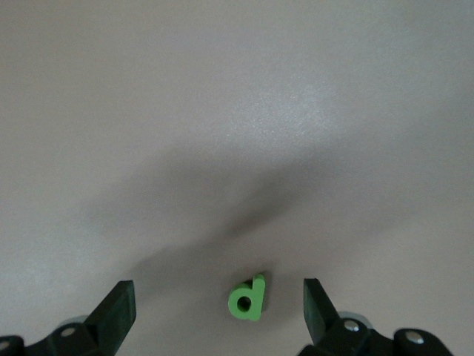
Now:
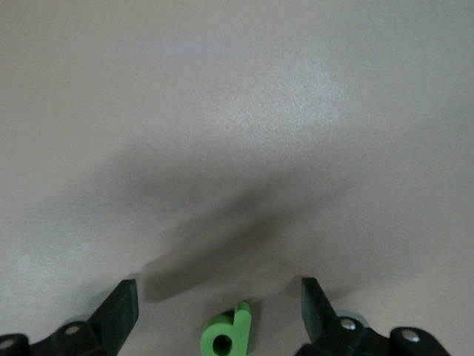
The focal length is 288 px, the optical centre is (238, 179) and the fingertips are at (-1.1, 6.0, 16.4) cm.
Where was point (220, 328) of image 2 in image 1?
[242, 291]
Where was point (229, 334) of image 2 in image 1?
[249, 296]
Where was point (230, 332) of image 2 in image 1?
[250, 294]
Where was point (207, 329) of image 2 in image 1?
[232, 292]
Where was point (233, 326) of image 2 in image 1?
[252, 290]
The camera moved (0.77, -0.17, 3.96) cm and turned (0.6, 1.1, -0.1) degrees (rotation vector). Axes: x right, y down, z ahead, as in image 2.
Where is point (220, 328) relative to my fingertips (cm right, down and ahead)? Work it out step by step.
Match in image 1: (242, 291)
Lens distortion: small
Corrected for the turn = (242, 291) rotated by (-0.6, -1.1, 0.1) degrees = (236, 294)
Disparity in y = 294 - 328 = -34 px
Pixels from centre = 294 - 179 = 115 px
Depth = (focal length · move down - pixels from centre · move ahead) / disparity = (288 · (-0.17) - 115 · 3.96) / (-34) = (-48.96 - 455.4) / (-34) = -504.36 / (-34) = 14.8 cm
Right of the camera = (x - centre x) · depth / focal length = (220 - 238) · 14.8 / 288 = -0.9 cm
Down from the camera = (y - centre y) · depth / focal length = (328 - 179) · 14.8 / 288 = 7.7 cm
Offset = (right, down, depth) - fingertips = (-0.9, 7.7, 14.8) - (-1.1, 6.0, 16.4) = (0.2, 1.7, -1.6) cm
If I closed now, would that point be between the fingertips? maybe
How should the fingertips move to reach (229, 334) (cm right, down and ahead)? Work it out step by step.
Match in image 1: (249, 296)
Lens distortion: small
Corrected for the turn = (249, 296) rotated by (-0.6, -1.1, 0.1) degrees = (243, 299)
Disparity in y = 299 - 334 = -35 px
Pixels from centre = 299 - 179 = 120 px
Depth = (focal length · move down - pixels from centre · move ahead) / disparity = (288 · (-0.17) - 120 · 3.96) / (-35) = (-48.96 - 475.2) / (-35) = -524.16 / (-35) = 15.0 cm
Right of the camera = (x - centre x) · depth / focal length = (229 - 238) · 15.0 / 288 = -0.5 cm
Down from the camera = (y - centre y) · depth / focal length = (334 - 179) · 15.0 / 288 = 8.1 cm
Offset = (right, down, depth) - fingertips = (-0.5, 8.1, 15.0) - (-1.1, 6.0, 16.4) = (0.6, 2.1, -1.4) cm
If I closed now, would that point be between the fingertips? no
